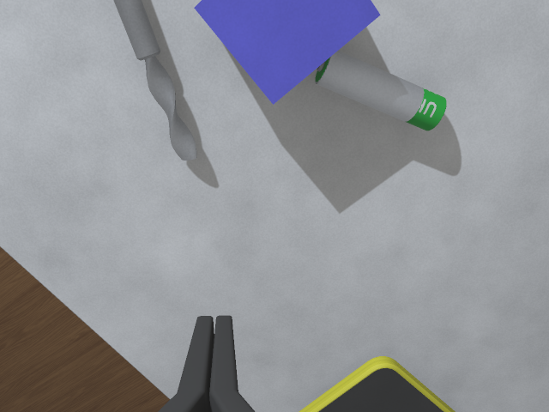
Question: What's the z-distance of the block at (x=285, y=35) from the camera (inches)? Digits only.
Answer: 5.7

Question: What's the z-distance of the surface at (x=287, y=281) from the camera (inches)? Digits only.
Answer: 8.6

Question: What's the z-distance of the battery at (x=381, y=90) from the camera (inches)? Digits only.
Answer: 6.6

